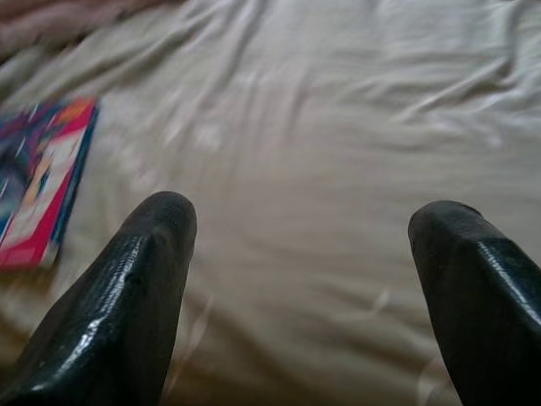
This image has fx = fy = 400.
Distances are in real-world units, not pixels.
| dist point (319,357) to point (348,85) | 29.1 centimeters |
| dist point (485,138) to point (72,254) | 40.7 centimeters |
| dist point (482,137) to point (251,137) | 23.0 centimeters |
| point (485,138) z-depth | 37.8 centimeters |
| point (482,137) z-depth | 37.9 centimeters |
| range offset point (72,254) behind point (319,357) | 6.0 centimeters |
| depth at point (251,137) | 41.3 centimeters |
